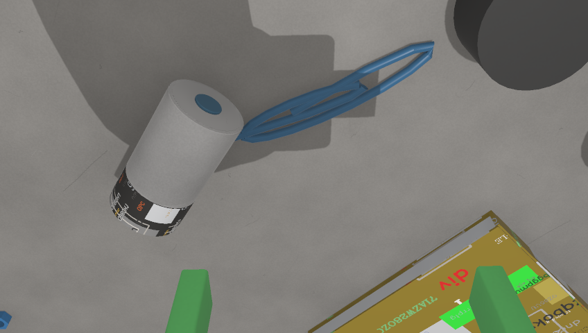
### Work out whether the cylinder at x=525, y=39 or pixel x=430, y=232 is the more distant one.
Pixel x=430, y=232, I'd say.

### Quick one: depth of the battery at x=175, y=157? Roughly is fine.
Roughly 19 centimeters.

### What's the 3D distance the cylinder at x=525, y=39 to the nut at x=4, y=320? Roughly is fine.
The distance is about 30 centimeters.

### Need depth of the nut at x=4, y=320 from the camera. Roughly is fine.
Somewhere near 28 centimeters.

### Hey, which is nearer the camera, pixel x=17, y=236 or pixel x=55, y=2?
Pixel x=55, y=2 is nearer.

